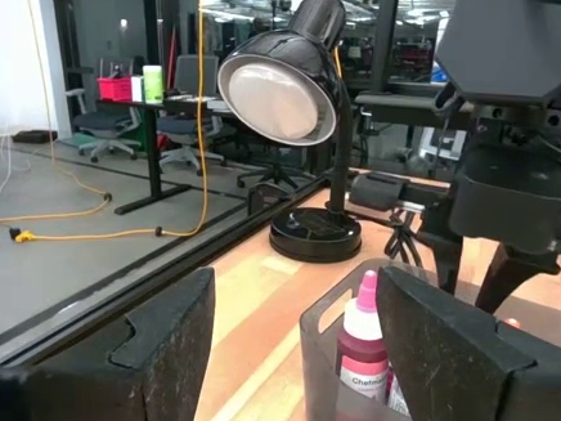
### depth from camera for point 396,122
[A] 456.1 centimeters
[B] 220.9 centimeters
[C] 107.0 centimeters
[C]

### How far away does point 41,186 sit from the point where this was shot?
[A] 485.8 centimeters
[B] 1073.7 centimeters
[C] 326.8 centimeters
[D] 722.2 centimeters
[C]

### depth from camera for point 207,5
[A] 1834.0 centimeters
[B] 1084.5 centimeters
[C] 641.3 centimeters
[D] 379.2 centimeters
[D]

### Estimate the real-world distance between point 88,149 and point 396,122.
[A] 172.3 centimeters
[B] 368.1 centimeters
[B]

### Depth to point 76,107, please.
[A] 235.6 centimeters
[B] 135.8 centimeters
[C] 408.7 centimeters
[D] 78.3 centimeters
[C]

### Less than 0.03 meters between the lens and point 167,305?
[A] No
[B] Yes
[A]

